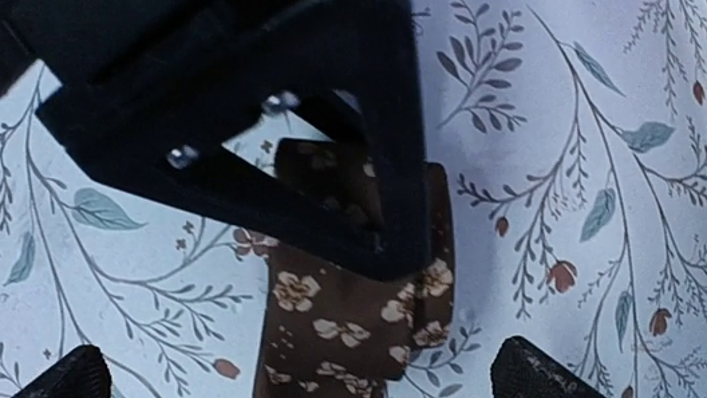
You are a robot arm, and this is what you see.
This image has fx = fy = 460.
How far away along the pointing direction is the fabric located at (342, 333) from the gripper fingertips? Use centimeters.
1.3 cm
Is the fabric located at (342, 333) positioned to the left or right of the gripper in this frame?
Right
